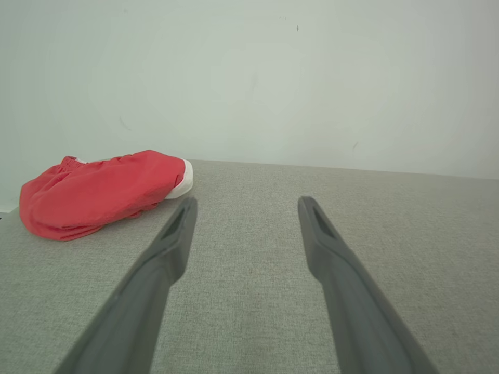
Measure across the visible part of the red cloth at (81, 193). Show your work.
Physical size ≈ 19.6 cm
Edges: (20, 216), (180, 158)
Size in pixels = √((180 − 20)² + (216 − 158)²) = 170 px
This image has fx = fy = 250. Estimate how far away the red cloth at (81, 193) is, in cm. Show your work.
Depth = focal length × physical size / size in pixels = 250 × 19.6 / 170 = 28.8 cm
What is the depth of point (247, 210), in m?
0.327
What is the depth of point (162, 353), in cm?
18.1
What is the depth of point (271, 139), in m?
0.638
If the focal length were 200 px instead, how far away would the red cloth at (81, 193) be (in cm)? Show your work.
Depth = focal length × physical size / size in pixels = 200 × 19.6 / 170 = 23.1 cm
